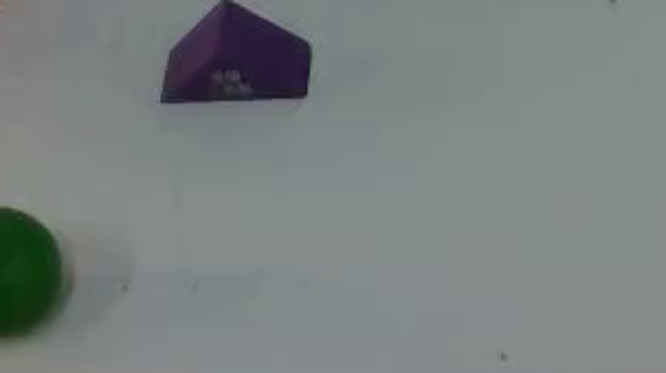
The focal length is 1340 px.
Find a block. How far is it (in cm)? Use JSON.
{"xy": [236, 55], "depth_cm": 51.1}
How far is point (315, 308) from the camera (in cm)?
46.5
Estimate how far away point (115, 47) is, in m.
0.555
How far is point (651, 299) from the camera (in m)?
0.456
